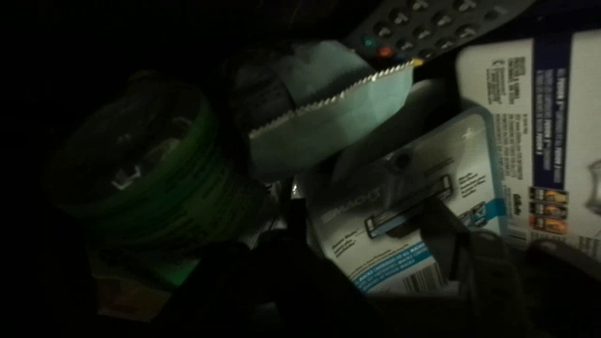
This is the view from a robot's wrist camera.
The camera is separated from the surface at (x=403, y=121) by 15.6 centimeters.
